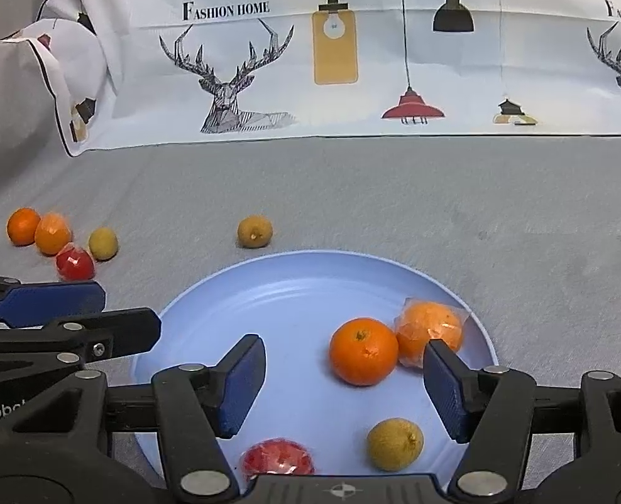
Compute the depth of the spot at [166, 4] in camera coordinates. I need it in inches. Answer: 23.6 in
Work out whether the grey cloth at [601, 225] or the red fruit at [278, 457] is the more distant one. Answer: The grey cloth
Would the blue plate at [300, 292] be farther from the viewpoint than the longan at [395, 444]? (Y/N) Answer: Y
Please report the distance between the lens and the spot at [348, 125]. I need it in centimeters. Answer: 57.5 cm
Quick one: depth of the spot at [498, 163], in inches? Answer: 18.5 in
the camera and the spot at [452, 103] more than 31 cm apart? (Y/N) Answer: Y
